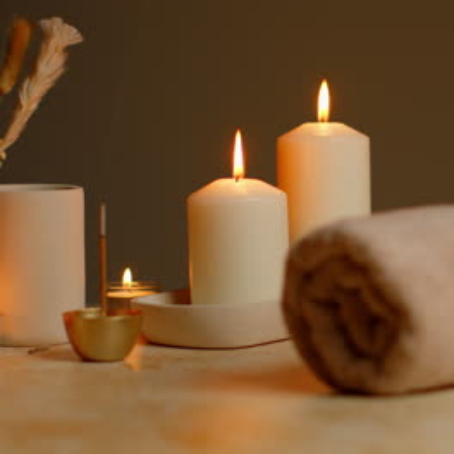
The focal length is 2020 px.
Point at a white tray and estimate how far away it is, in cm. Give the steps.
Location: (208, 322)
Opposite edges: (133, 306), (284, 327)
Size in pixels = √((284 − 133)² + (327 − 306)²) = 152 px
Actual size ≈ 12.8 cm
Distance from the camera = focal length × actual size / size in pixels = 2020 × 12.8 / 152 = 170.1 cm
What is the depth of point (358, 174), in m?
1.794
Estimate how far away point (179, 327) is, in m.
1.697
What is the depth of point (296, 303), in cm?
150.6
